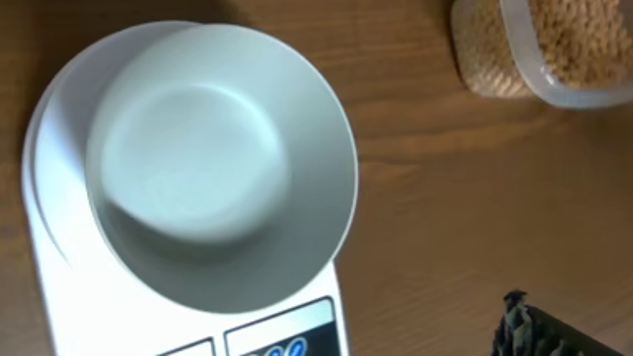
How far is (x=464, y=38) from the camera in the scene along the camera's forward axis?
1.286 ft

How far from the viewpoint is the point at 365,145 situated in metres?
0.358

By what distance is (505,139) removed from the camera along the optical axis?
43.1cm

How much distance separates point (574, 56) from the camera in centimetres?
39.3

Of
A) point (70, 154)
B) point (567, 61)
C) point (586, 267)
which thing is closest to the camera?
point (70, 154)

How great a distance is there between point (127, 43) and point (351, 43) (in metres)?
0.167

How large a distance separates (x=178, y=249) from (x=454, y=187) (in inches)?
8.83

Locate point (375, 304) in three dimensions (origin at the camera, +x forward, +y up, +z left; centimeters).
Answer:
(35.1, -7.9, -3.5)

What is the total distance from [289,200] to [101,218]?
102 mm

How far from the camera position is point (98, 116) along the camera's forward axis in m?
0.185

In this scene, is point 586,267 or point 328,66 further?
point 586,267

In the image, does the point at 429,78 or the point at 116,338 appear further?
the point at 429,78

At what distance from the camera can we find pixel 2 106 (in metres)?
0.242

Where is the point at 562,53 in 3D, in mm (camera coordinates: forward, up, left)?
(389, 87, -168)

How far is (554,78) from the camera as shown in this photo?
347 mm

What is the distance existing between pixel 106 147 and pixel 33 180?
37mm

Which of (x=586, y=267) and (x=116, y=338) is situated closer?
(x=116, y=338)

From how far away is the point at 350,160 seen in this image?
0.246 meters

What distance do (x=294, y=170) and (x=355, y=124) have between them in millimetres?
97

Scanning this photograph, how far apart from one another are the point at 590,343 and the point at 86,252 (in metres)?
0.198

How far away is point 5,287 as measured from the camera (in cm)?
23.7

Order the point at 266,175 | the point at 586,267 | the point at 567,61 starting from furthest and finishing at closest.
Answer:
the point at 586,267
the point at 567,61
the point at 266,175

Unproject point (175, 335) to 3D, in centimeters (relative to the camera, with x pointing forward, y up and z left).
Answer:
(25.8, -7.6, 6.9)
